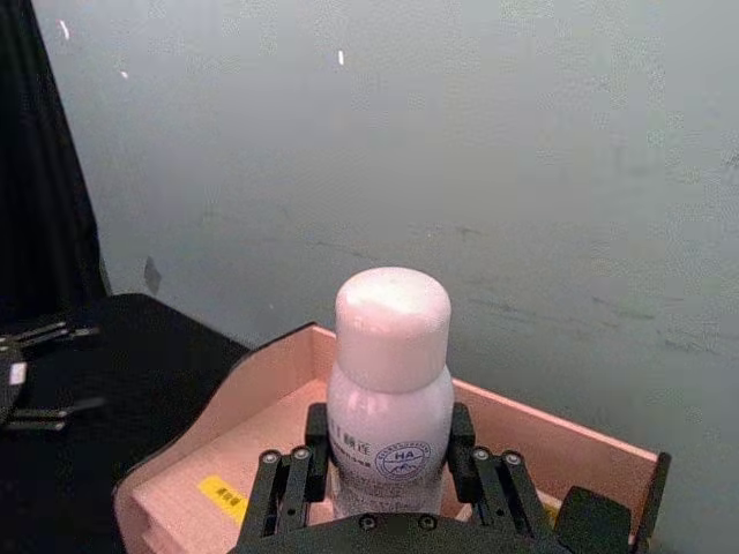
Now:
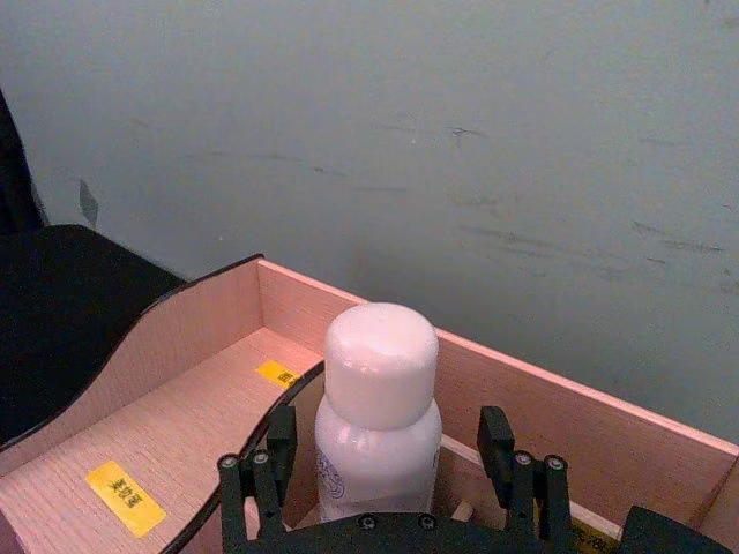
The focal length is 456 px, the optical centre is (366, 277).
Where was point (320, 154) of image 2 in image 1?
[357, 242]
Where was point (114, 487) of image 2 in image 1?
[219, 493]
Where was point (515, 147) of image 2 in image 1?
[504, 242]
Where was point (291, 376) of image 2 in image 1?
hidden
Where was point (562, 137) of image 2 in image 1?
[536, 237]
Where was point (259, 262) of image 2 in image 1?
[313, 328]
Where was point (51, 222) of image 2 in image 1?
[114, 291]
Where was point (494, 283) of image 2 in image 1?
[495, 343]
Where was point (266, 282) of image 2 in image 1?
[318, 343]
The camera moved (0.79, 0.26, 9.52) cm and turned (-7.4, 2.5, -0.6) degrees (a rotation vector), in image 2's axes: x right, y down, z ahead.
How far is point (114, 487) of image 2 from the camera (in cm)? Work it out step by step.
Match in image 1: (219, 493)
Lens distortion: small
Corrected for the turn = (219, 493) rotated by (7.4, -2.5, 0.6) degrees = (203, 426)
Disparity in x = 203 - 114 = 89 px
Pixels from centre = 203 - 366 = -163 px
Depth = (focal length * move right - pixels from centre * move ahead) / disparity = (456 * 0.79 - (-163) * 9.52) / 89 = (360.24 - (-1551.76)) / 89 = 1912 / 89 = 21.5 cm
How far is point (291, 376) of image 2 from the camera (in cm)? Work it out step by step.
Match in image 1: hidden, so can't triangulate
Depth by eye: about 28.4 cm
